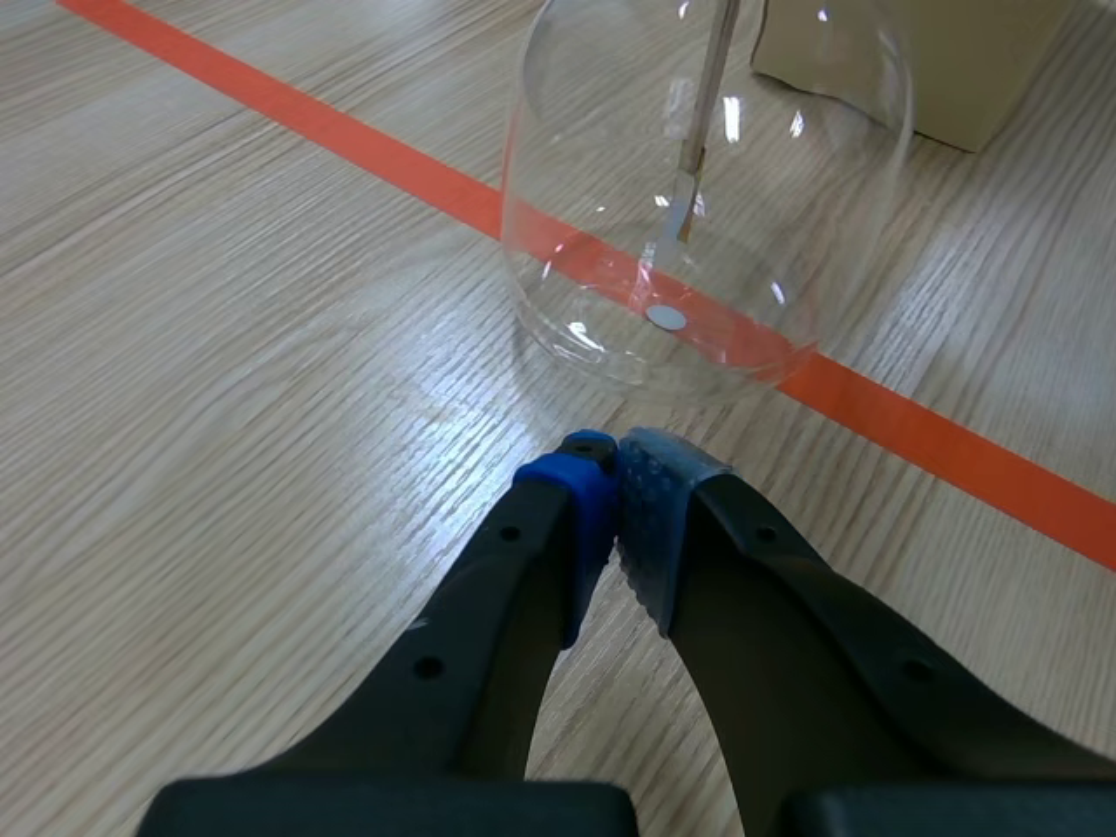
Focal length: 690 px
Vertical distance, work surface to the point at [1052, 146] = 0.000 meters
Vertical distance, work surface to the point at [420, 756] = 0.076 meters
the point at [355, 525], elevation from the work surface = 0.000 meters
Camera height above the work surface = 0.150 meters
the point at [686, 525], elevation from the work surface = 0.039 meters
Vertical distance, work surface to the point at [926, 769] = 0.076 meters
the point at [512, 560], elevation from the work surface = 0.055 meters
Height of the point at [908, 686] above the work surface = 0.072 meters
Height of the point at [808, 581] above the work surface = 0.060 meters
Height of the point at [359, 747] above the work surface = 0.075 meters
